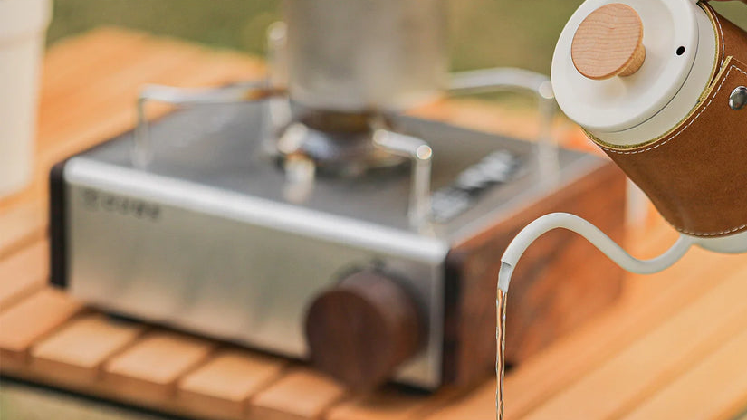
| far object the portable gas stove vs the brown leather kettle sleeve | portable gas stove |
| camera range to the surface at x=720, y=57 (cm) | 90.4 |
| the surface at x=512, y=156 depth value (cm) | 146.4 |
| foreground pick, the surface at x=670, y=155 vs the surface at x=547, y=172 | surface at x=670, y=155 |
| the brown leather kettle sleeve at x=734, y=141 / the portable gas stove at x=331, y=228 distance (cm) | 45.2 |
